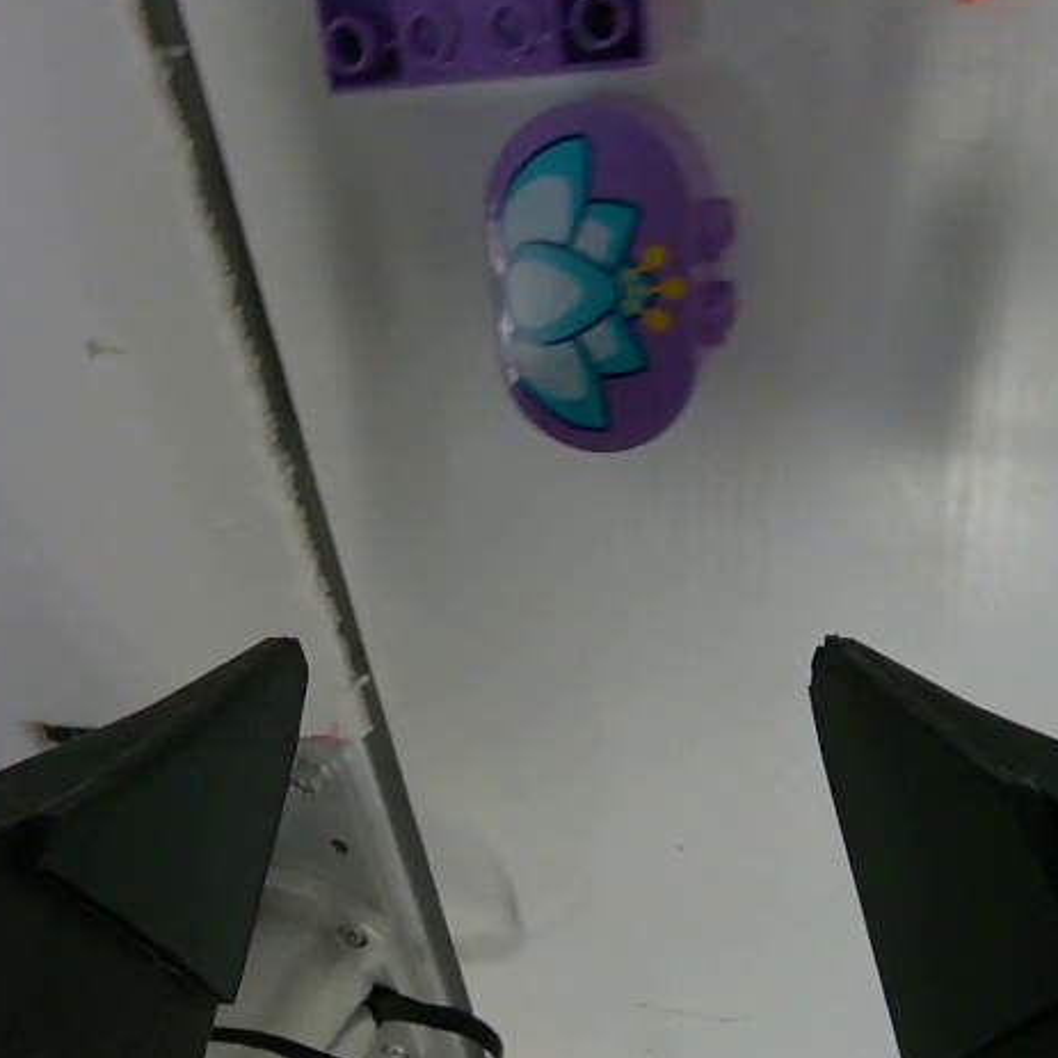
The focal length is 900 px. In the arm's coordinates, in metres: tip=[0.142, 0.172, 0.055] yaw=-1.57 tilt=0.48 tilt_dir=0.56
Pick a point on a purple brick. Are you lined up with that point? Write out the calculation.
Purple brick: at (483, 26)
Where the gripper would land: (640, 490)
Offset right in the picture ≈ -0.027 m
Offset up in the picture ≈ 0.095 m
Picture right, in the arm's axes = (cos(yaw), sin(yaw)) = (cos(-1.57), sin(-1.57)) = (0.001, -1.000)
Picture up, in the arm's axes = (-sin(yaw), cos(yaw)) = (1.000, 0.001)
Move = offset right × picture right + offset up × picture up = -0.027 × (0.001, -1.000) + 0.095 × (1.000, 0.001) = (0.095, 0.027) m
New position = tip + move = (0.142, 0.172) + (0.095, 0.027) = (0.237, 0.199) m
Length of the move = √(0.095² + 0.027²) = 0.099 m
Lined up (within 0.02 m)? 0.099 ≥ 0.02, so no
